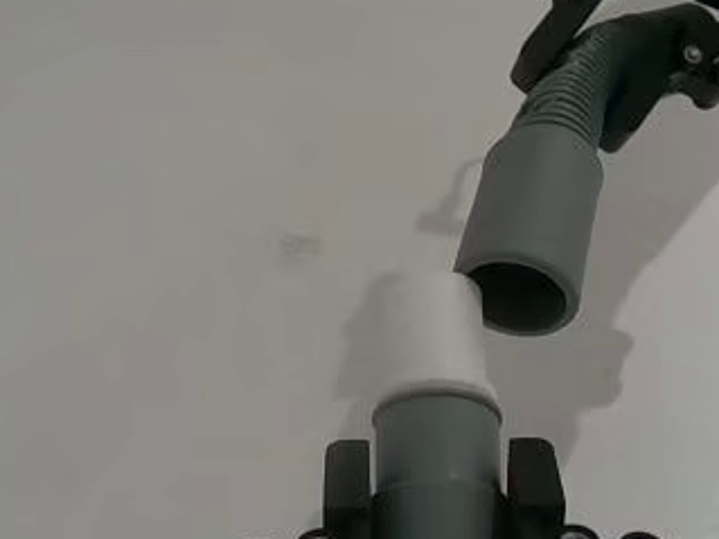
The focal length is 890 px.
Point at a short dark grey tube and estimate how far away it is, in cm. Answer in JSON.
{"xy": [533, 217], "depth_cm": 18.9}
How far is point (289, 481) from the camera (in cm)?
30.3
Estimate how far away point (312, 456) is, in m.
0.310
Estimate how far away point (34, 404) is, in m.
0.322
